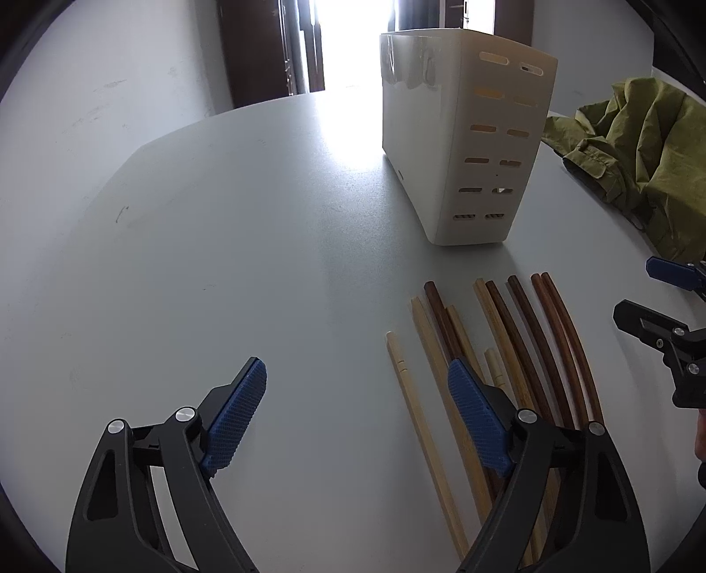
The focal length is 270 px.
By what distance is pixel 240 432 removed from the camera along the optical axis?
0.082m

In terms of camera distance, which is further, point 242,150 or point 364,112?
point 364,112

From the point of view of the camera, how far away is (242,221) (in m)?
0.246

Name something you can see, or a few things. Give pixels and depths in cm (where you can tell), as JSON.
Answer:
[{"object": "cream slotted utensil holder", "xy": [467, 146], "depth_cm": 13.9}, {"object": "white table", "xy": [220, 264], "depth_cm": 21.2}, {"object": "white wall", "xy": [110, 88]}]

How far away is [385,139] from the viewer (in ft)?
1.000

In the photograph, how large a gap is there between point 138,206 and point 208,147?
0.597 ft

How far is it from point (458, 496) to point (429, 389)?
6.6cm

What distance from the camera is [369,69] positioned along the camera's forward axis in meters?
2.361

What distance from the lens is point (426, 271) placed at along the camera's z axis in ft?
0.653

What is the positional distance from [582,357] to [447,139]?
0.575 ft

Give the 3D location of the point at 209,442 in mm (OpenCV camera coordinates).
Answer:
(-44, 45, 62)

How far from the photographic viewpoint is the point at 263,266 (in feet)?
0.681

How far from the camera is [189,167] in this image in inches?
13.92

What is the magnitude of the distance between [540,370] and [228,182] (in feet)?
1.237

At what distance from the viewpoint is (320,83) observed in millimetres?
2405

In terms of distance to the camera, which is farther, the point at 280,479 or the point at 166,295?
the point at 166,295

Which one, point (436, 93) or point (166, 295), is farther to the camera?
point (166, 295)

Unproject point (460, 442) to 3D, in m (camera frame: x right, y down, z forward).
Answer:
(0.056, 0.082, 0.124)
